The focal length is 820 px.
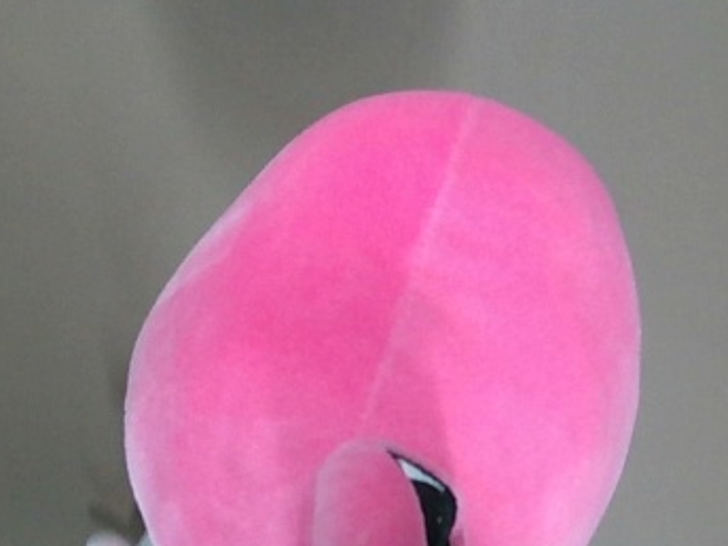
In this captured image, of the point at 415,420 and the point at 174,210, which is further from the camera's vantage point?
the point at 174,210

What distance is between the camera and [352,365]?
6.15 inches

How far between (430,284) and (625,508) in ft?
1.641

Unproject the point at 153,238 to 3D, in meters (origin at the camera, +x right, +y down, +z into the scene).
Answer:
(-0.126, -0.020, 0.509)

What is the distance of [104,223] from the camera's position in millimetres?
506

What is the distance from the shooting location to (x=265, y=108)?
0.485m

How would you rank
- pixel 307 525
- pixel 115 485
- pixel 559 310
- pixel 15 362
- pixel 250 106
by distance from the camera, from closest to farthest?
pixel 307 525 → pixel 559 310 → pixel 250 106 → pixel 15 362 → pixel 115 485

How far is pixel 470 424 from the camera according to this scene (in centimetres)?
15.3

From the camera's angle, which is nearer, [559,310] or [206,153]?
[559,310]

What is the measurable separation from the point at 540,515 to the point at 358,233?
0.068 metres

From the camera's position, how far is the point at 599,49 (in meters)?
0.482

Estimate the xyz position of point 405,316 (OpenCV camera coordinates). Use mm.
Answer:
(8, 9, 160)

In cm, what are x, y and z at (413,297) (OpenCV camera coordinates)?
(1.0, 0.5, 16.2)

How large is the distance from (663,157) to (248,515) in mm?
430

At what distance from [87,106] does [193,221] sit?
8.5 cm

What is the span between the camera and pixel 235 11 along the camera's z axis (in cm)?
46.7

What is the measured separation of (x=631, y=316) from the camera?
0.185m

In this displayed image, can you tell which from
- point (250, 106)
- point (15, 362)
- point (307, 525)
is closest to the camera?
point (307, 525)

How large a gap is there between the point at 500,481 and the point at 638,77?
397 millimetres

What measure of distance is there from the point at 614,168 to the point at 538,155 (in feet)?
1.121

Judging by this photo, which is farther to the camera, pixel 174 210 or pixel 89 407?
pixel 89 407

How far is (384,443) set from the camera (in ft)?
0.477

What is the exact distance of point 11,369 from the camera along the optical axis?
536 mm
